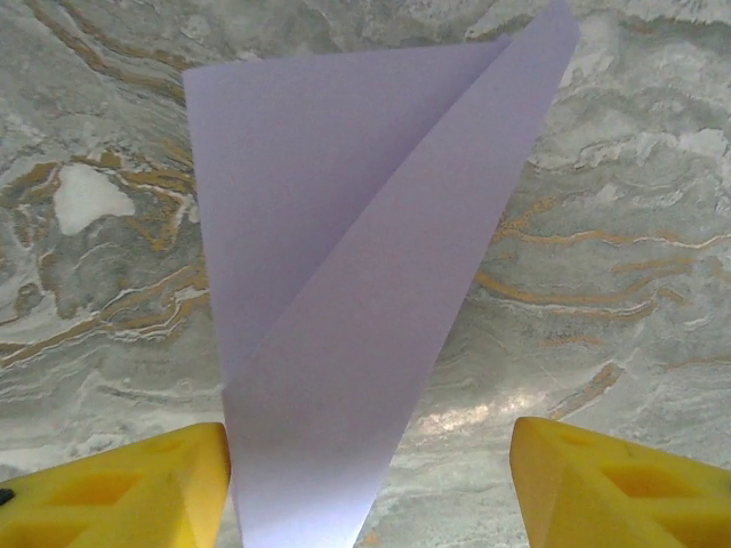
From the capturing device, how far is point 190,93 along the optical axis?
0.111 metres

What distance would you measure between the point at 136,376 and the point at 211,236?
0.048 meters

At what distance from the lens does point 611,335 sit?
0.125 metres

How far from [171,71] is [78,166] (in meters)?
0.036

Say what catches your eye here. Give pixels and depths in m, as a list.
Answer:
- paper plane [342,285]: 0.104 m

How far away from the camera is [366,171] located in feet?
0.356

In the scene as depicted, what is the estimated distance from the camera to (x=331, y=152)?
109 mm

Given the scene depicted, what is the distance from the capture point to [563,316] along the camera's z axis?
124mm

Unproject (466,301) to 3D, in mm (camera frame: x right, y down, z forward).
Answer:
(28, 8, 123)

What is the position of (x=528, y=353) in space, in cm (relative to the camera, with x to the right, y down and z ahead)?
(4.5, 2.2, 12.5)

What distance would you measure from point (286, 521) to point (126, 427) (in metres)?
0.056

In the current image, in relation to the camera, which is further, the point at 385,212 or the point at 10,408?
the point at 10,408

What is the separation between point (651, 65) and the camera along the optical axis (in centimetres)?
11.4

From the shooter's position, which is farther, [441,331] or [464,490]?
[464,490]

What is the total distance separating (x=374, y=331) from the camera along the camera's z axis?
0.106m

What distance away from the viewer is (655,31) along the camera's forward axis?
0.370ft

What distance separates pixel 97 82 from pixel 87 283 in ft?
0.177
